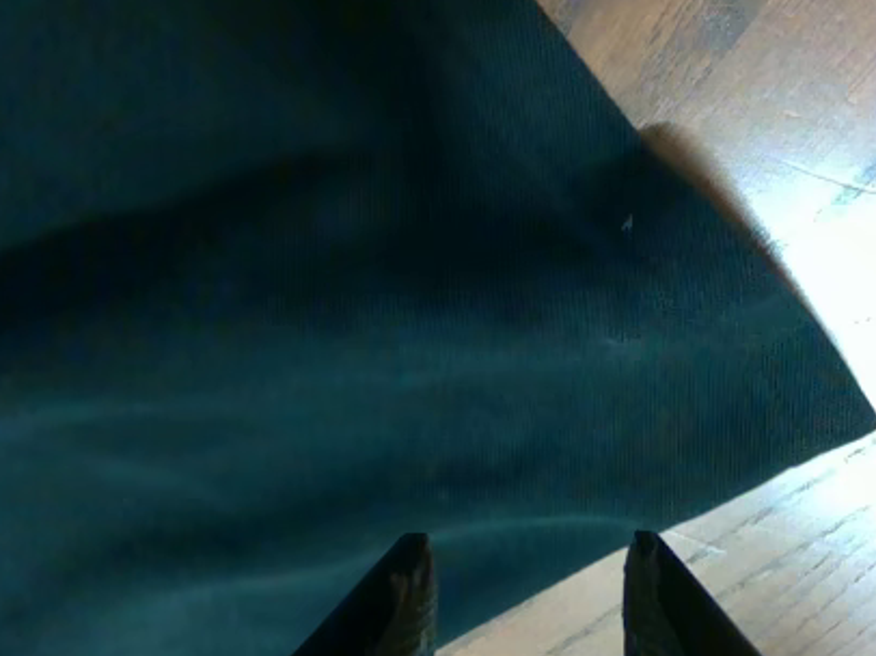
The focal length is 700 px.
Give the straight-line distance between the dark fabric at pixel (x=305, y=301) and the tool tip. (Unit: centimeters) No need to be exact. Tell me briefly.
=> The dark fabric at pixel (x=305, y=301) lies roughly 8 cm from the fingertips.
